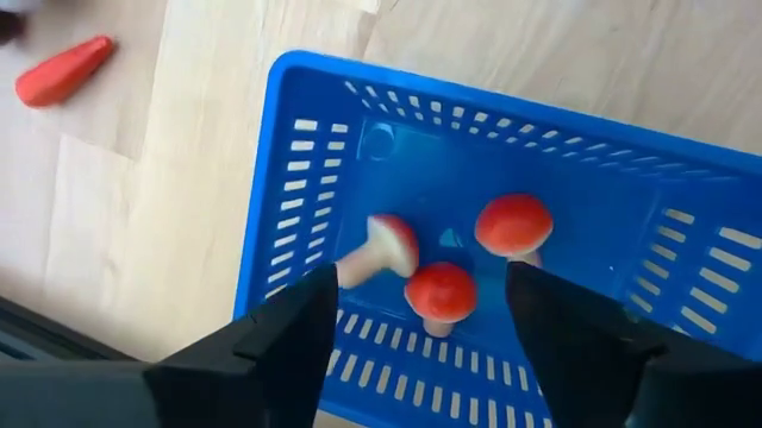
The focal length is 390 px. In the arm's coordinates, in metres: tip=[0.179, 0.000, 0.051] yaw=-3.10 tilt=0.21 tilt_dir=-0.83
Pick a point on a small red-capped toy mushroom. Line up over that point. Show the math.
Small red-capped toy mushroom: at (441, 289)
Going straight down, the gripper lands at: (427, 235)
Offset right in the picture ~ 0.006 m
Offset up in the picture ~ -0.015 m
Picture right, in the arm's axes = (cos(yaw), sin(yaw)) = (cos(-3.10), sin(-3.10)) = (-0.999, -0.042)
Picture up, in the arm's axes = (-sin(yaw), cos(yaw)) = (0.042, -0.999)
Move = offset right * picture right + offset up * picture up = 0.006 * (-0.999, -0.042) + (-0.015) * (0.042, -0.999) = (-0.007, 0.015) m
Goal = tip + move = (0.179, 0.000) + (-0.007, 0.015) = (0.172, 0.015) m
Length of the move = sqrt((-0.007)**2 + 0.015**2) = 0.017 m
Lined up before the move (within 0.02 m)? 0.017 < 0.02, so yes
